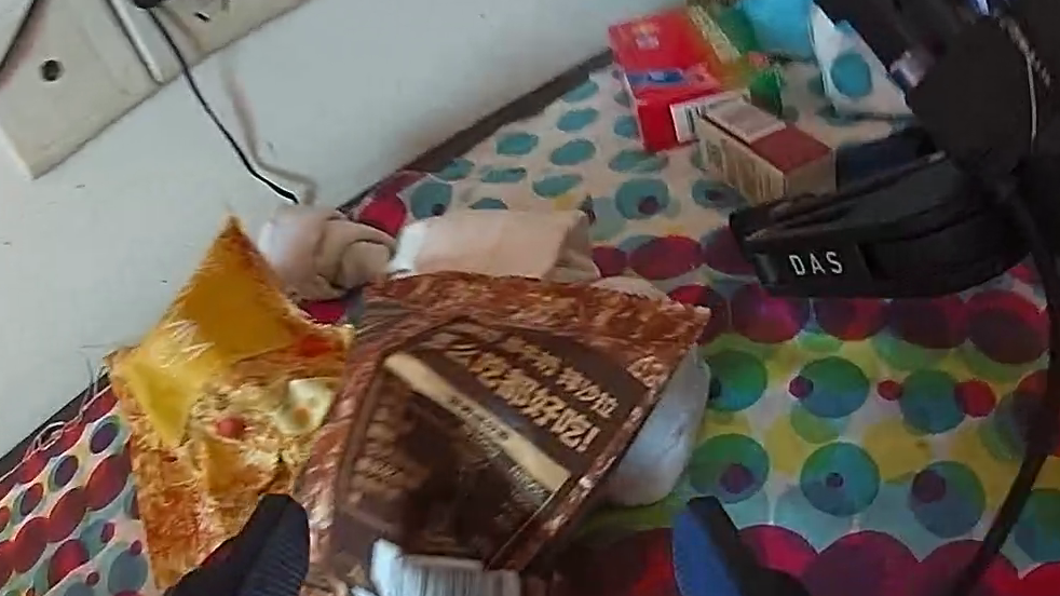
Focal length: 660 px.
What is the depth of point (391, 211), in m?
0.345
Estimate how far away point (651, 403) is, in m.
0.152
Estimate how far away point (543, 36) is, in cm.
39.7
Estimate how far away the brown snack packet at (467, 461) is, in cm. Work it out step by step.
True span ≈ 6.4 cm
Edges: (334, 405), (582, 509)
Span in the image = √((582 − 334)² + (509 − 405)²) = 269 px
Distance = focal length × true span ÷ span in the image = 660 × 6.4 ÷ 269 = 15.7 cm
